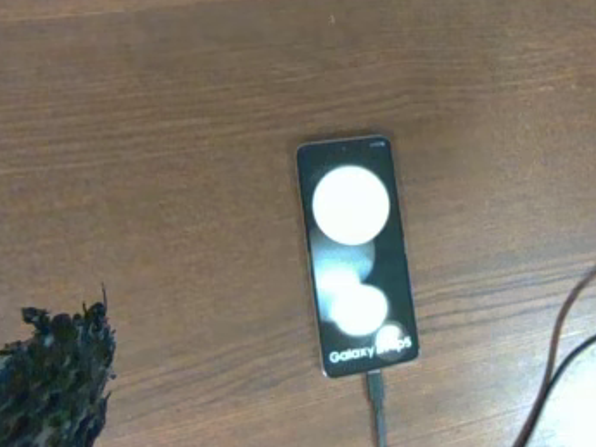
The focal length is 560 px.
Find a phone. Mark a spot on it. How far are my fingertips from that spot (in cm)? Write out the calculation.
Where the fingertips would meet: at (376, 356), depth ≈ 9.5 cm
Phone: at (348, 166), depth ≈ 40.7 cm
Ahead = object depth - fingertip depth = 40.7 - 9.5 = 31.2 cm
Right of the fingertips ≈ -2.3 cm
Down from the fingertips ≈ -2.8 cm
Straight-line distance = √(ahead² + right² + down²) = √(31.2² + (-2.3)² + (-2.8)²) = 31.4 cm
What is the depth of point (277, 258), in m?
0.394
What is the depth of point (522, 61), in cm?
46.3
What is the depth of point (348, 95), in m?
0.422
